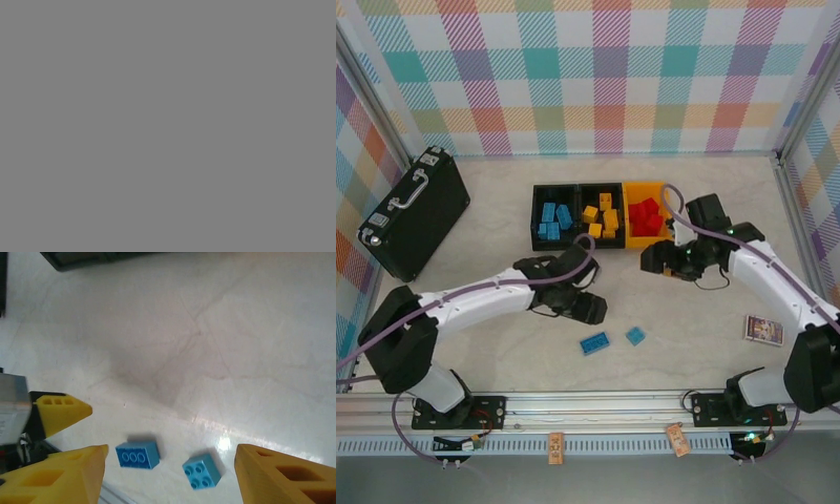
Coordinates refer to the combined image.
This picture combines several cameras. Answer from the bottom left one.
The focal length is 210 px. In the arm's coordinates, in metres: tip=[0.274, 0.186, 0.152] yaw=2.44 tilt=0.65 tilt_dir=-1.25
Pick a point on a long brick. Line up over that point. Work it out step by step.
Long brick: at (137, 455)
Going straight down, the gripper lands at: (244, 396)
Gap right in the picture ~ -0.134 m
Gap up in the picture ~ -0.094 m
Picture right, in the arm's axes = (cos(yaw), sin(yaw)) = (cos(2.44), sin(2.44)) = (-0.764, 0.645)
Picture up, in the arm's axes = (-sin(yaw), cos(yaw)) = (-0.645, -0.764)
Move = gap right * picture right + gap up * picture up = -0.134 * (-0.764, 0.645) + (-0.094) * (-0.645, -0.764) = (0.163, -0.015) m
Goal = tip + move = (0.274, 0.186) + (0.163, -0.015) = (0.437, 0.171) m
Distance to move = sqrt(0.163**2 + (-0.015)**2) = 0.164 m
Lined up to begin with (within 0.02 m)? 0.164 >= 0.02, so no
